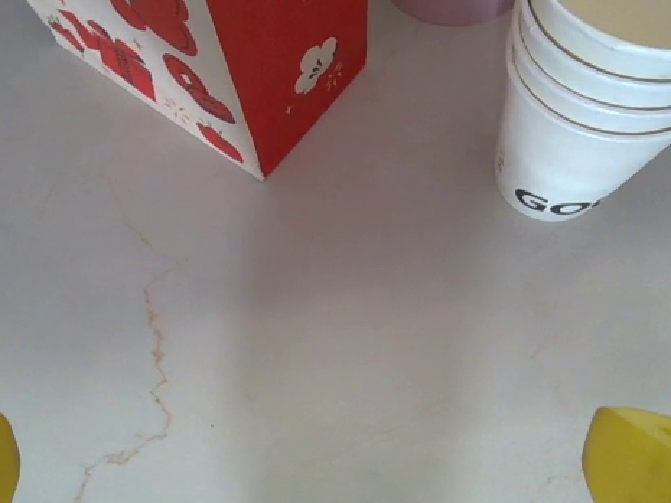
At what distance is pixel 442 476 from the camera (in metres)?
0.288

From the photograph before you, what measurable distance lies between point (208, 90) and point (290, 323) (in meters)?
0.134

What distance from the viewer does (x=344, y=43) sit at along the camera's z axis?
32.8 centimetres

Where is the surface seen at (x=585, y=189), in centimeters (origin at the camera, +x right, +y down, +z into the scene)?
(11.9, -3.0, 28.1)

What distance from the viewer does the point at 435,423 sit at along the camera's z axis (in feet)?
0.974

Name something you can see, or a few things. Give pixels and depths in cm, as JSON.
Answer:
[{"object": "bag", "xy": [217, 12], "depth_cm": 22.3}, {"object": "lidless cups", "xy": [621, 71], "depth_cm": 19.3}]

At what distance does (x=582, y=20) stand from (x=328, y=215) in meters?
0.184

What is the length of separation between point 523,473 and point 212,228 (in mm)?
213

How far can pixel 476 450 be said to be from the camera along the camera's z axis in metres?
0.291

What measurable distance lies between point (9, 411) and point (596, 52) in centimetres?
33.7

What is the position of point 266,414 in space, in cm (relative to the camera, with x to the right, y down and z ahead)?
(-3.7, 8.7, 30.3)

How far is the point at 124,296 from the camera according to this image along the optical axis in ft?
1.090

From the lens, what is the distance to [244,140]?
313 mm

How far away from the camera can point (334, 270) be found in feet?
1.080

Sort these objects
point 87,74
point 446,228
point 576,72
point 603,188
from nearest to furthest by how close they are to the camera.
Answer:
point 576,72 < point 603,188 < point 446,228 < point 87,74

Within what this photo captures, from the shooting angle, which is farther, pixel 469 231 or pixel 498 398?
pixel 469 231

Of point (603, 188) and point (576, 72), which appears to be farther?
point (603, 188)

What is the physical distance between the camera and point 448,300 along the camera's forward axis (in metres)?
0.319
